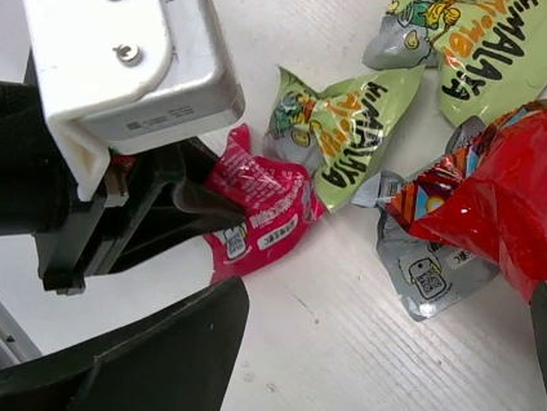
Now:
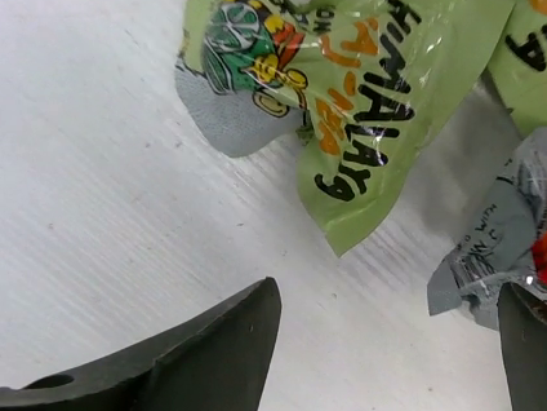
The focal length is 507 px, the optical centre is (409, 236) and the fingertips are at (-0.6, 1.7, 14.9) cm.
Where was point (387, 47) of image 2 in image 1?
[366, 104]
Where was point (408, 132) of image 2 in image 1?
[382, 150]
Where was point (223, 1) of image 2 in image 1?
[283, 96]
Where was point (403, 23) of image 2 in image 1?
[375, 93]
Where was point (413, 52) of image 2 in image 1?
[383, 107]
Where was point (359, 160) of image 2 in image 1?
[351, 166]
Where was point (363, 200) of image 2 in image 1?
[351, 188]
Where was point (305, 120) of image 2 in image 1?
[315, 141]
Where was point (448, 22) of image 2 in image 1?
[401, 89]
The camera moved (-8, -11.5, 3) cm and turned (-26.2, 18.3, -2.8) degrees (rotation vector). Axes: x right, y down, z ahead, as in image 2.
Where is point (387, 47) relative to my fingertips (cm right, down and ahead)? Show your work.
In image 1: (366, 104)
Lens distortion: small
Without the rotation = (366, 104) rotated by (26.2, -18.3, 2.8) degrees = (165, -244)
Shift in y = -244 - 47 = -291 px
Pixels from centre = -244 - 236 = -480 px
Depth = (focal length · move down - pixels from centre · move ahead) / shift = (507 · (-11.5) - (-480) · 3) / (-291) = (-5830.5 - (-1440)) / (-291) = -4390.5 / (-291) = 15.1 cm
Right of the camera = (x - centre x) · depth / focal length = (387 - 409) · 15.1 / 507 = -0.7 cm
Down from the camera = (y - centre y) · depth / focal length = (47 - 236) · 15.1 / 507 = -5.6 cm
From the fingertips = (right, down, depth) - fingertips = (-0.7, -5.6, 15.1) - (-0.6, 1.7, 14.9) = (-0.1, -7.3, 0.2) cm
Would the fingertips close on that exact spot? no
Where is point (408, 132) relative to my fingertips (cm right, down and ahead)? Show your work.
In image 1: (382, 150)
Lens distortion: small
Without the rotation = (382, 150) rotated by (26.2, -18.3, 2.8) degrees = (194, -159)
Shift in y = -159 - 132 = -291 px
Pixels from centre = -159 - 236 = -395 px
Depth = (focal length · move down - pixels from centre · move ahead) / shift = (507 · (-11.5) - (-395) · 3) / (-291) = (-5830.5 - (-1185)) / (-291) = -4645.5 / (-291) = 16.0 cm
Right of the camera = (x - centre x) · depth / focal length = (408 - 409) · 16.0 / 507 = 0.0 cm
Down from the camera = (y - centre y) · depth / focal length = (132 - 236) · 16.0 / 507 = -3.3 cm
From the fingertips = (right, down, depth) - fingertips = (0.0, -3.3, 16.0) - (-0.6, 1.7, 14.9) = (0.6, -5.0, 1.1) cm
Would the fingertips close on that exact spot? no
